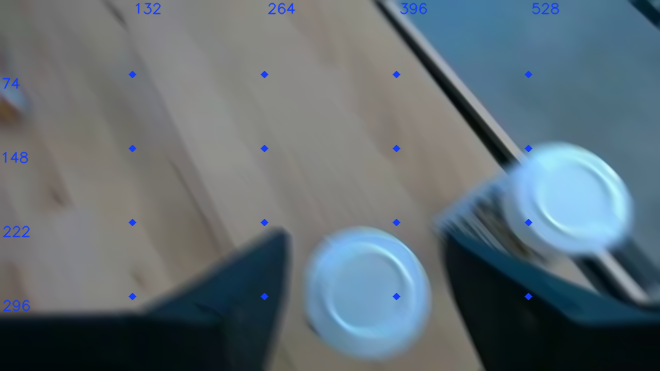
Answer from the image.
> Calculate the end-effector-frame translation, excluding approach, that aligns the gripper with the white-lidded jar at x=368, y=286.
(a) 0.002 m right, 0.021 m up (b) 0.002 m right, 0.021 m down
(b)
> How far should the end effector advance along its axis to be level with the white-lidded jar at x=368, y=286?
0.006 m
